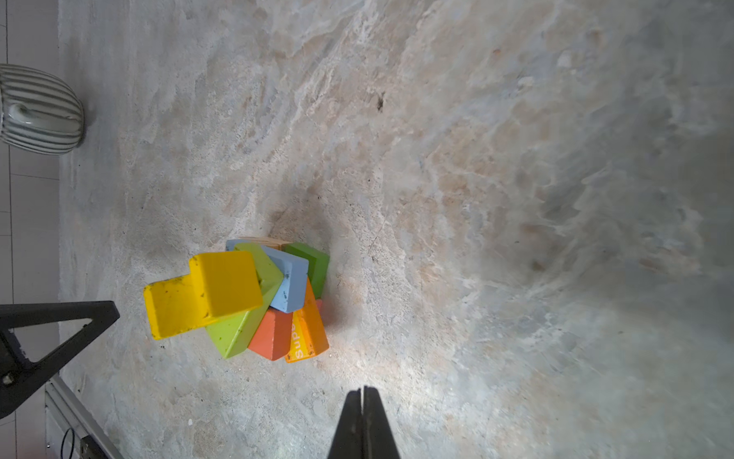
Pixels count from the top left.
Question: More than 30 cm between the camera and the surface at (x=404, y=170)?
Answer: No

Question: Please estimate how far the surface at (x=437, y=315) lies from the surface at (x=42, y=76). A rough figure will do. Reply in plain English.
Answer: Approximately 56 cm.

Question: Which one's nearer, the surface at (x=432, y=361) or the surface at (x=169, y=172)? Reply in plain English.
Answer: I'd say the surface at (x=432, y=361).

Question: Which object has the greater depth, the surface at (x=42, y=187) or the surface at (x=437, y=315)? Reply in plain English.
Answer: The surface at (x=42, y=187) is farther.

